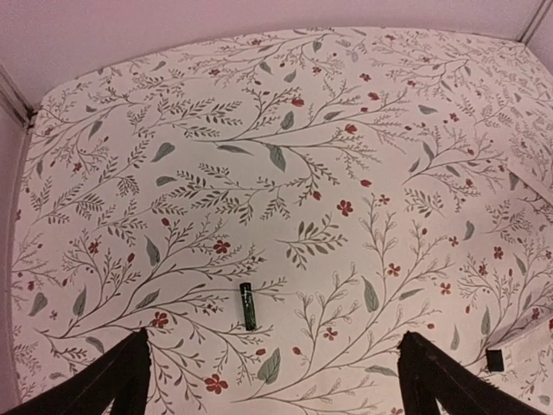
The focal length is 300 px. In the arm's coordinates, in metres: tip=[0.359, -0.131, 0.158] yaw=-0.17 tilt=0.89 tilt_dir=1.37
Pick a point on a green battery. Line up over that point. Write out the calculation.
Green battery: pixel (251, 324)
Where the gripper would land: (267, 342)
Offset right in the picture ≈ -0.015 m
Offset up in the picture ≈ 0.016 m
Picture right, in the arm's axes = (cos(yaw), sin(yaw)) = (cos(-0.17), sin(-0.17)) = (0.986, -0.169)
Picture up, in the arm's axes = (-sin(yaw), cos(yaw)) = (0.169, 0.986)
Move = offset right · picture right + offset up · picture up = -0.015 · (0.986, -0.169) + 0.016 · (0.169, 0.986) = (-0.012, 0.018) m
Goal = tip + move = (0.359, -0.131) + (-0.012, 0.018) = (0.347, -0.113) m
Length of the move = √((-0.012)² + 0.018²) = 0.022 m
Already lined up (within 0.02 m)? 0.022 ≥ 0.02, so no
